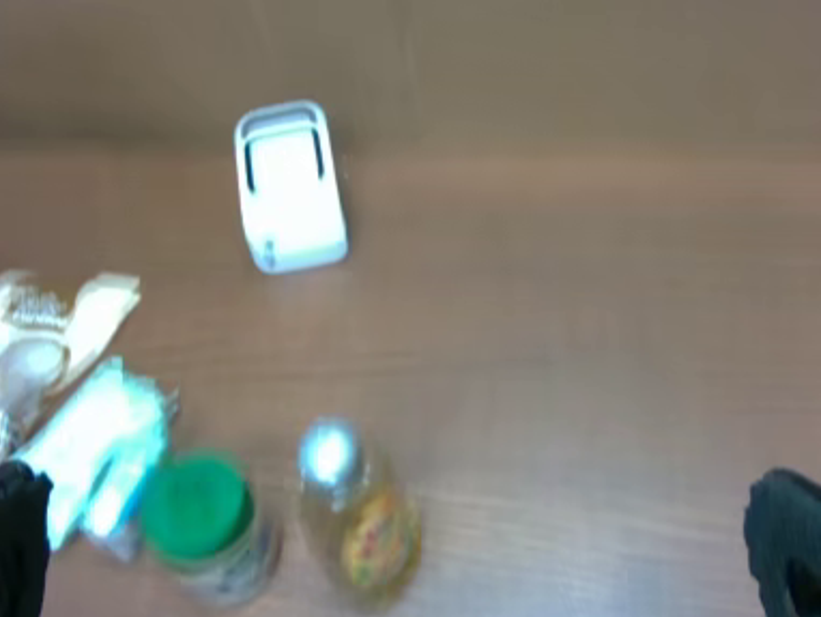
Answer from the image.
So is the green lid left of the fingers, or right of them? -> left
What side-to-side motion aligns the claw with the bottle near x=362, y=519 in centimeters? -> left: 3.0 cm
Is it an upward or downward move in the gripper's image to point at the bottle near x=362, y=519? -> down
How much farther forward along the gripper's axis is the green lid than the fingertips in centimeters? -> about 24.6 cm
how far is the green lid off the gripper line vertically in the hand cam
Measure in centimeters. -> down: 24.8 cm
